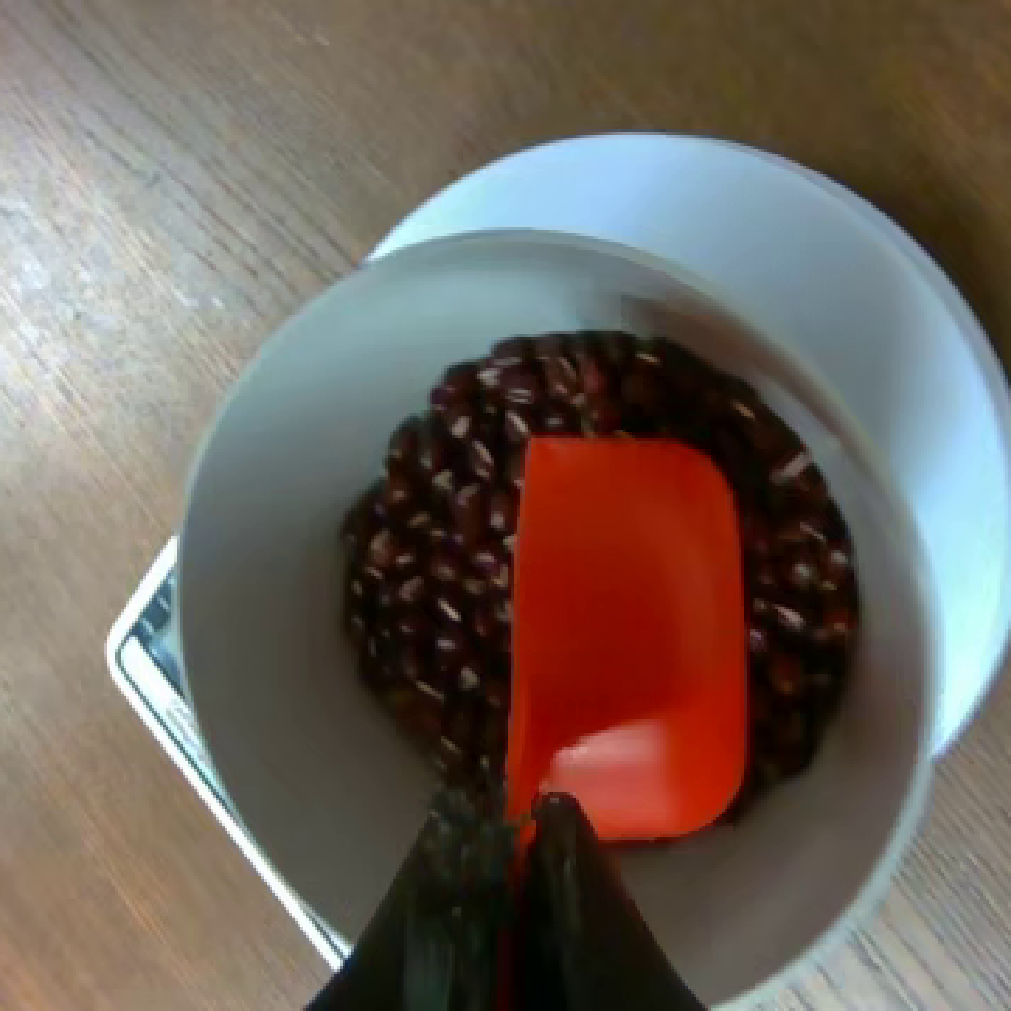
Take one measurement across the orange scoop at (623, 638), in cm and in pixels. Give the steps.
Physical size ≈ 3.2 cm
Edges: (512, 638), (742, 638)
Size in the image = 742 - 512 = 230 px
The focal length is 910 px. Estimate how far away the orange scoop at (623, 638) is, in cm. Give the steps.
Depth = focal length · physical size / size in the image = 910 · 3.2 / 230 = 12.7 cm
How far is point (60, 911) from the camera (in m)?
0.309
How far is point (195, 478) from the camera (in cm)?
15.1
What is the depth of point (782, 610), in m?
0.152
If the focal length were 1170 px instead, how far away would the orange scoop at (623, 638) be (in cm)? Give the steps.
Depth = focal length · physical size / size in the image = 1170 · 3.2 / 230 = 16.3 cm
